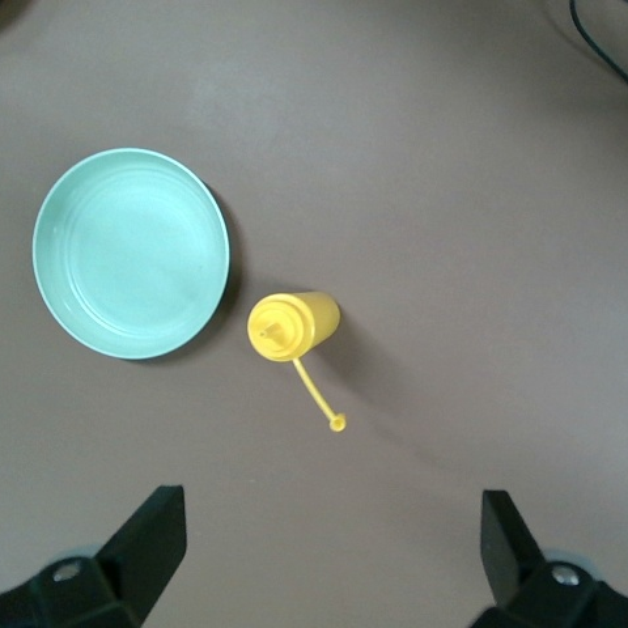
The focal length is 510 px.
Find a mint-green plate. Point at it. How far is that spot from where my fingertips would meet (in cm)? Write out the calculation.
Where the fingertips would meet: at (337, 500), depth ≈ 16.4 cm
Mint-green plate: at (130, 236), depth ≈ 49.6 cm
Forward = object depth - fingertip depth = 49.6 - 16.4 = 33.2 cm
Right of the fingertips ≈ -22.6 cm
Down from the fingertips ≈ -13.8 cm
Straight-line distance = sqrt(forward^2 + right^2 + down^2) = sqrt(33.2^2 + (-22.6)^2 + (-13.8)^2) = 42.5 cm
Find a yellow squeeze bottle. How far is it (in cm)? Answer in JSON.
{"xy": [287, 323], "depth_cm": 34.1}
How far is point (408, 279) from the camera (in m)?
0.476
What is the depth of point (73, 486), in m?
0.529
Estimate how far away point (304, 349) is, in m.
0.353
